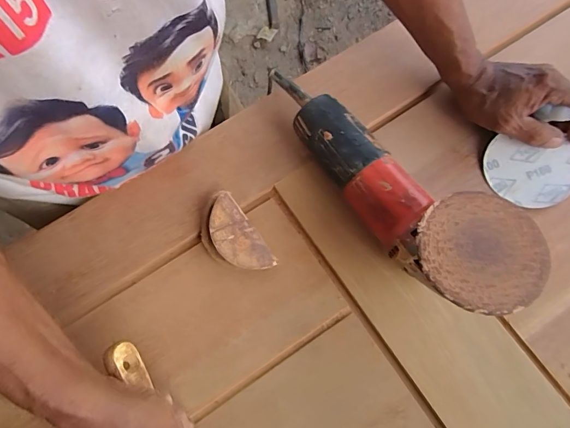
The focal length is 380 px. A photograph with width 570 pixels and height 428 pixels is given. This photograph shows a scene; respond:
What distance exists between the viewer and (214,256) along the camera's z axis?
1.341ft

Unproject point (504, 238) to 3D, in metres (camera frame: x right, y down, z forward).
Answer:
(0.169, 0.019, 0.291)

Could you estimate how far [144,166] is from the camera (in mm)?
392

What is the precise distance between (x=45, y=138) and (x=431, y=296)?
0.372 meters

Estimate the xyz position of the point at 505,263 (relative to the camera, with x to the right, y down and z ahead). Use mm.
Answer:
(166, 37, 284)

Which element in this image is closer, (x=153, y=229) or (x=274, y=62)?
(x=153, y=229)

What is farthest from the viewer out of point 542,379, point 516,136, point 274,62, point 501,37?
point 274,62

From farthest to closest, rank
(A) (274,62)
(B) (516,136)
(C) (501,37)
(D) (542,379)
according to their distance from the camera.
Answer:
(A) (274,62) > (C) (501,37) > (B) (516,136) > (D) (542,379)

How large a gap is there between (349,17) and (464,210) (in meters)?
1.475

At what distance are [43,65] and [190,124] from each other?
0.795 feet

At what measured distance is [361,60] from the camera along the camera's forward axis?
47.4 centimetres

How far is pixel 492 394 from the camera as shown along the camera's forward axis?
1.161 feet

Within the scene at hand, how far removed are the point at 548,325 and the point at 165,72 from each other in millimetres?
432

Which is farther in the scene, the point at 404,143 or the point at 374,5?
the point at 374,5

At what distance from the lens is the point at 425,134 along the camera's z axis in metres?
0.457

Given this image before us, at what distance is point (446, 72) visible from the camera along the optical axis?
429 mm

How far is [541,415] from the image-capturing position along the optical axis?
349 mm

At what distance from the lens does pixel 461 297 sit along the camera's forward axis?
0.906 ft

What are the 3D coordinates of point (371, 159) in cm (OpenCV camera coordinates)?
(8.5, -5.4, 37.0)

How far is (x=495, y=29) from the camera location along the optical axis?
492mm

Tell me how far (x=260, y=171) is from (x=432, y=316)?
24.4 cm

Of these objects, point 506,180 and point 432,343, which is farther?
point 506,180

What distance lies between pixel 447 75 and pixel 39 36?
1.302 ft
